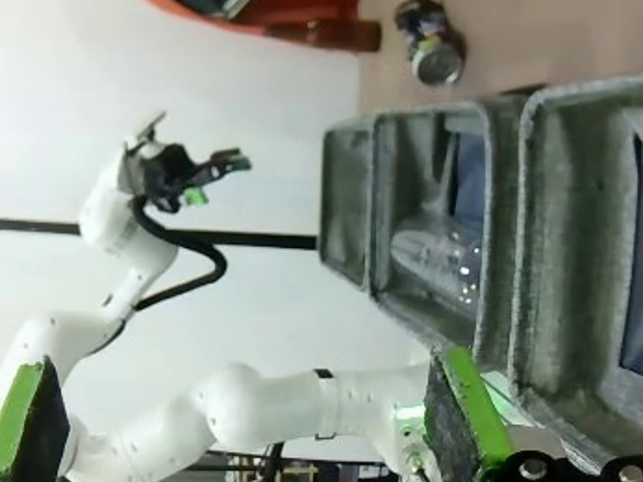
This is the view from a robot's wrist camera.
> Is the surface at (x=382, y=158) further away from the camera than the surface at (x=2, y=245)?
1. No
2. Yes
1
> Tell me how far into the scene the surface at (x=30, y=247) sits, measured from the camera.
1. 152 cm
2. 244 cm
1
> the surface at (x=508, y=54) further from lens than the surface at (x=327, y=347)
1. No
2. Yes
1
> Does the surface at (x=328, y=342) lie beyond 90 cm of the camera?
1. Yes
2. No
1
